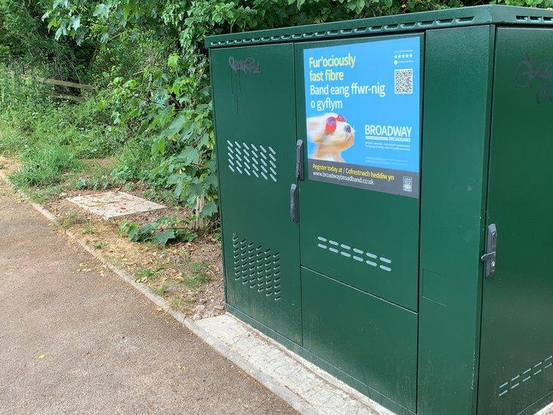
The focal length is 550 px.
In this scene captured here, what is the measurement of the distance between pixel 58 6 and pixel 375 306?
5.19 m

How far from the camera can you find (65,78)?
15182 mm

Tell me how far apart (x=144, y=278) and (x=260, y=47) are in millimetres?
2587

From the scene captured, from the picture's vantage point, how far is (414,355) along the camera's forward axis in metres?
2.71

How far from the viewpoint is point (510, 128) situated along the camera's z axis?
227 centimetres

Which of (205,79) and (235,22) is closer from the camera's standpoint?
(235,22)

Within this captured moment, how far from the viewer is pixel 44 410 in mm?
3273

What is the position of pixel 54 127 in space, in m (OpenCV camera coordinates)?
(-4.54, -1.64, 11.60)

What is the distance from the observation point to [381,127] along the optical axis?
2.67 metres

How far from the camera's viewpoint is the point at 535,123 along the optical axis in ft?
7.76

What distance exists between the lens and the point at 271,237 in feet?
12.0

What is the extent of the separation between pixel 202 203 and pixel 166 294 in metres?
1.33

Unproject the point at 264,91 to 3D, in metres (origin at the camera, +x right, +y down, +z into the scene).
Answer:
(-0.07, -0.72, 3.44)

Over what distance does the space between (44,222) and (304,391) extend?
199 inches

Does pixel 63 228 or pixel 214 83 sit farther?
pixel 63 228

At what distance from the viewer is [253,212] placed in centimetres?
381

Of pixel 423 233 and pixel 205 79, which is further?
pixel 205 79

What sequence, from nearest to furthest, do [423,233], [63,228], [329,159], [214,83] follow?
[423,233]
[329,159]
[214,83]
[63,228]

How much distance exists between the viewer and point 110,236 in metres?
6.31

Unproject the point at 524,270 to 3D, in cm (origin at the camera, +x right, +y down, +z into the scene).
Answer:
(116, 30, 251)

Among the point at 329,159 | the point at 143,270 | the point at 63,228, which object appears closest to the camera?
the point at 329,159

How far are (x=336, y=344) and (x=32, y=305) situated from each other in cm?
288

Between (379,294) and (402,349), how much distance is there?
0.30 meters
